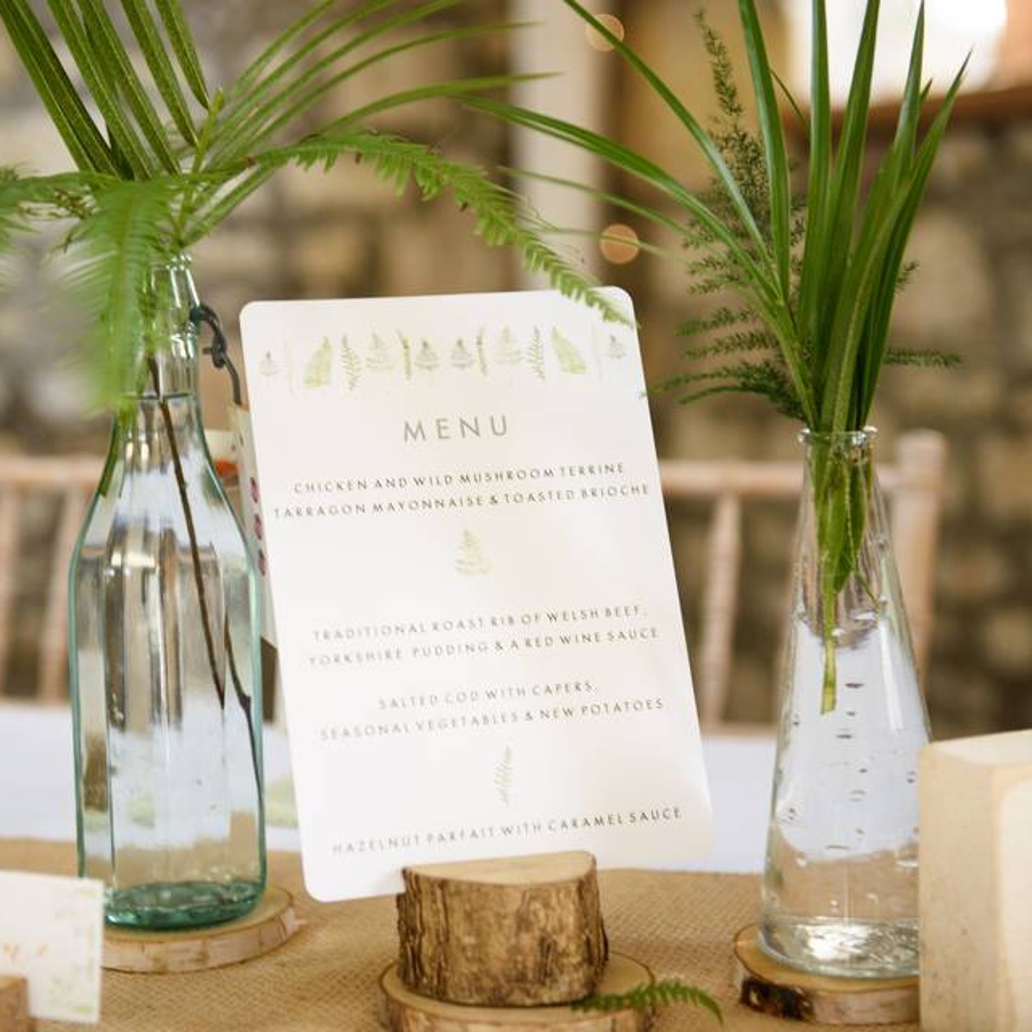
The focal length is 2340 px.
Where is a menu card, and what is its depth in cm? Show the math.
Pixel: (470, 586)
Edge pixels: (407, 300), (528, 852)
Size in the image = √((528 - 407)² + (852 - 300)²) = 565 px
Real size ≈ 22.7 cm
Depth = focal length · real size / size in the image = 2340 · 22.7 / 565 = 94.0 cm
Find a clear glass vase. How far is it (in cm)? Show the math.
Pixel: (168, 657)
Edge pixels: (158, 270), (173, 927)
Size in the image = √((173 - 158)² + (927 - 270)²) = 657 px
Real size ≈ 27.1 cm
Depth = focal length · real size / size in the image = 2340 · 27.1 / 657 = 96.5 cm
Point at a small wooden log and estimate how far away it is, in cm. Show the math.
Pixel: (503, 931)
Edge pixels: (399, 936), (602, 926)
Size in the image = √((602 - 399)² + (936 - 926)²) = 203 px
Real size ≈ 7.6 cm
Depth = focal length · real size / size in the image = 2340 · 7.6 / 203 = 87.6 cm
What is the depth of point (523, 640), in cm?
94.2
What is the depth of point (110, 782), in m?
0.967
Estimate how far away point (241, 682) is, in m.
0.972
